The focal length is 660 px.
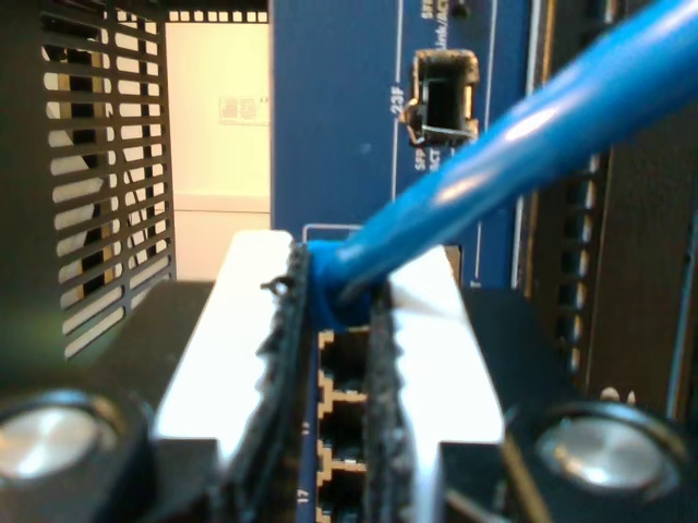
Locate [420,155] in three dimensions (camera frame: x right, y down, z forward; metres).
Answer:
(0.011, -0.019, 0.119)

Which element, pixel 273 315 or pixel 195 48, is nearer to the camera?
pixel 273 315

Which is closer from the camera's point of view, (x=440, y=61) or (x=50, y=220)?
(x=440, y=61)

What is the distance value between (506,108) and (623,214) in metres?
0.027

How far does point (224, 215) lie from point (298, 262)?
2336mm

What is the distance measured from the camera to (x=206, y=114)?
2.343 metres

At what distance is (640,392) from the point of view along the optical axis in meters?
0.117

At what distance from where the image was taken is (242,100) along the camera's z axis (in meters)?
2.346

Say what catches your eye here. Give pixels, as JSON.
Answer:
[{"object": "cable", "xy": [513, 163]}]

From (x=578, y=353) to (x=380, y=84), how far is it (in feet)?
0.193

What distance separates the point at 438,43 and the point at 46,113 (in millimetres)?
277

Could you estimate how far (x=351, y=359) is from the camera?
0.431ft

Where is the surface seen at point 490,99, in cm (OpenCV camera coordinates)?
(2.3, -2.8, 11.7)

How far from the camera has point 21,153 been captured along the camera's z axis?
31.3cm

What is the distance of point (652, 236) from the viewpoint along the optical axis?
0.112m

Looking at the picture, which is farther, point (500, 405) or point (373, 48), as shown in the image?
point (373, 48)

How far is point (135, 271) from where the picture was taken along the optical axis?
1.494 feet

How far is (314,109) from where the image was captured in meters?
0.118
